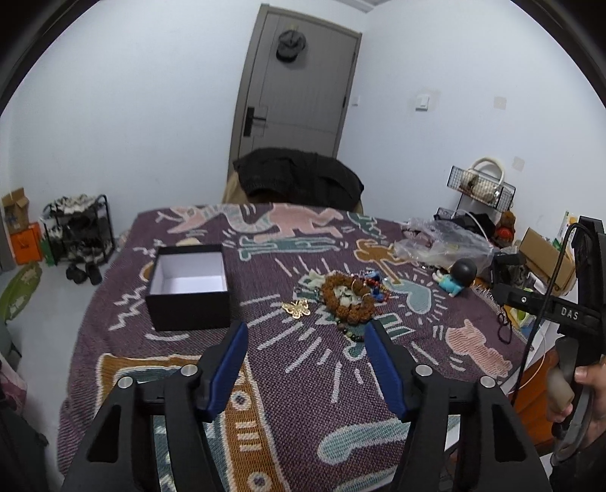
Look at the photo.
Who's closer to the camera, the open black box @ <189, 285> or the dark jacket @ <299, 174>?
The open black box
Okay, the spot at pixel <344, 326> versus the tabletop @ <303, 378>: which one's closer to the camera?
The tabletop @ <303, 378>
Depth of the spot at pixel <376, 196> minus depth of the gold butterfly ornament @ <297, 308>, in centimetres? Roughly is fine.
110cm
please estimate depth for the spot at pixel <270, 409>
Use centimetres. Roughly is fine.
20cm
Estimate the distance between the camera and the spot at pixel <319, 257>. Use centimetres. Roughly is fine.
47cm
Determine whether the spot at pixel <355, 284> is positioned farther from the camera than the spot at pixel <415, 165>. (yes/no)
No
